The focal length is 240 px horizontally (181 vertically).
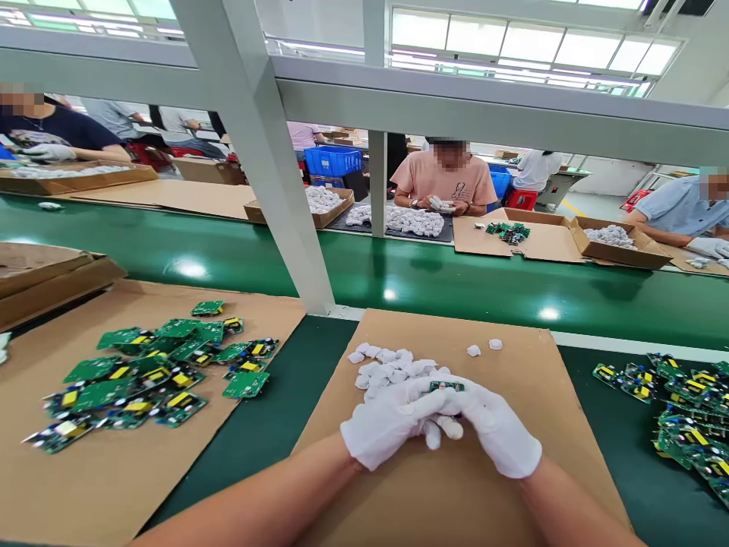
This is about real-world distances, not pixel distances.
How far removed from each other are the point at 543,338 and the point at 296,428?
438mm

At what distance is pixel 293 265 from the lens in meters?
0.392

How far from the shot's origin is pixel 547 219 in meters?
1.259

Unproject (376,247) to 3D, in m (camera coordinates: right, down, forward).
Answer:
(0.047, -0.121, 0.866)

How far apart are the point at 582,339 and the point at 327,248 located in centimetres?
85.4

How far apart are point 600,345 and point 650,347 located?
0.122 meters

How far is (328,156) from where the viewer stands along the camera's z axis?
311.5 cm

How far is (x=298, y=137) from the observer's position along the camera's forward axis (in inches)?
121.30

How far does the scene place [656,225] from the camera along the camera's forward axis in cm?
81.4

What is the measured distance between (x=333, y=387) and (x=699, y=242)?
146.0cm

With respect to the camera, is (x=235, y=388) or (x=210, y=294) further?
(x=210, y=294)

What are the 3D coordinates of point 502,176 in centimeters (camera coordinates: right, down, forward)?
(158.8, -152.4, 248.0)

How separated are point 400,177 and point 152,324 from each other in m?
1.125

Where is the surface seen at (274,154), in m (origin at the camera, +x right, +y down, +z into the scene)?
(-0.085, -0.156, 0.270)

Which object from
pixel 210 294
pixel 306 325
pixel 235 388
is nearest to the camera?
pixel 235 388

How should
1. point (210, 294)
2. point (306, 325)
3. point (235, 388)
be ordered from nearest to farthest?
point (235, 388), point (306, 325), point (210, 294)

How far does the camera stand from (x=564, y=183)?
296.4 centimetres

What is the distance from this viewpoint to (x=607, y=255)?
629mm

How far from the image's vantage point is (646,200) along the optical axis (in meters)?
0.778

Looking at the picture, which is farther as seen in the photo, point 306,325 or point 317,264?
point 306,325

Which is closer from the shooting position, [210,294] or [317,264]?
[317,264]

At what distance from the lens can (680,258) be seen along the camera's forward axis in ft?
1.999

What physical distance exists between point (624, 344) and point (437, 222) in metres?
0.689
